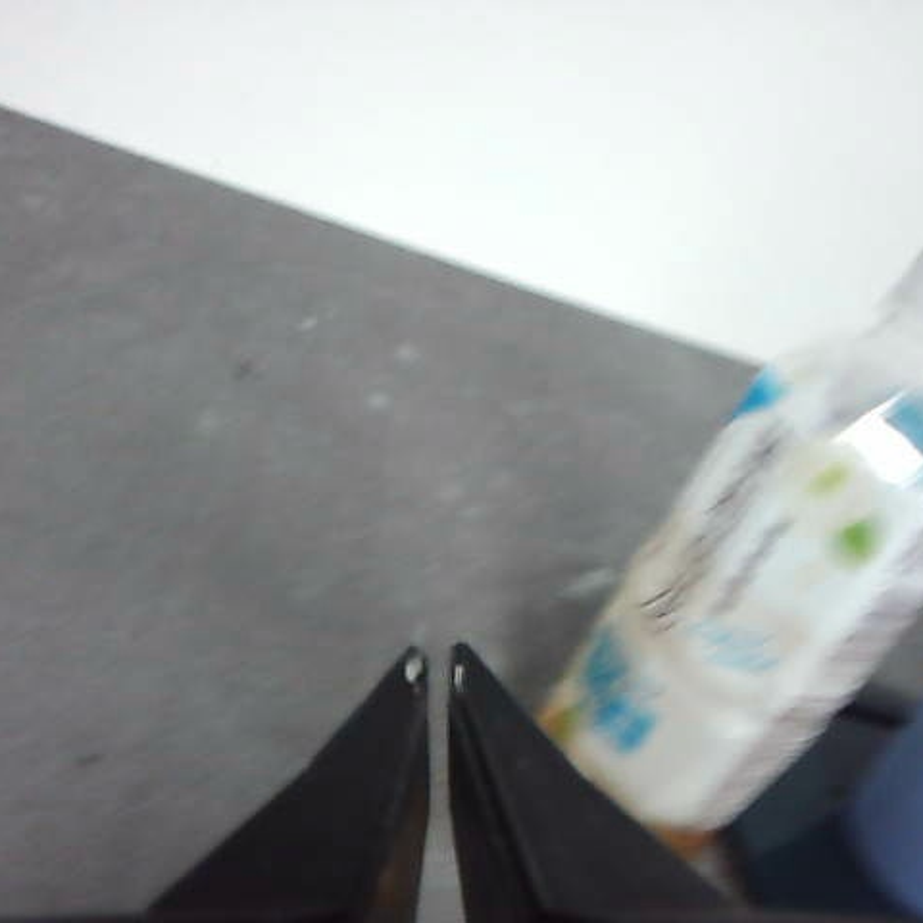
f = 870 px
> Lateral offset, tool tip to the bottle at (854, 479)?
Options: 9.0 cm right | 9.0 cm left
9.0 cm right
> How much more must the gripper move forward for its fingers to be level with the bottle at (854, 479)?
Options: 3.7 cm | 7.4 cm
7.4 cm
